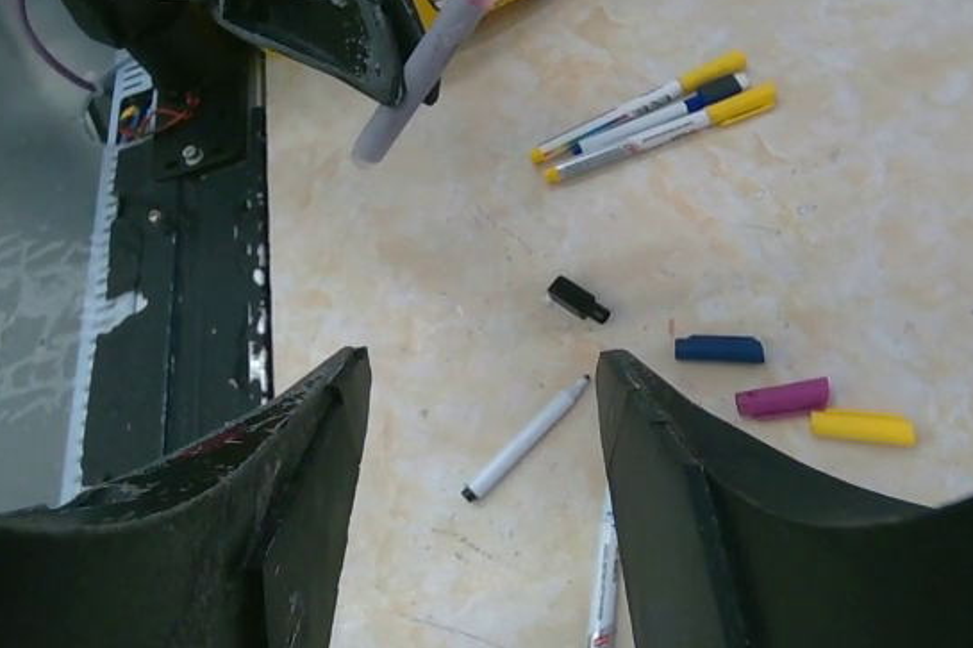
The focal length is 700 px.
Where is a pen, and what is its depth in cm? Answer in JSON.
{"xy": [759, 100], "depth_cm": 40.0}
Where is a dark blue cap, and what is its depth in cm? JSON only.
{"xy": [704, 347], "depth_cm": 34.0}
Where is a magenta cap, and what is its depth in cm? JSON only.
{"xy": [798, 397], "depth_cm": 31.9}
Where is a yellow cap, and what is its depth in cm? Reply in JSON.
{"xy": [870, 427], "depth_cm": 30.5}
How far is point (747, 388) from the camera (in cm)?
33.6
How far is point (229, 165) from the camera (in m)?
0.49
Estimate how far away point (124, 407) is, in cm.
40.9
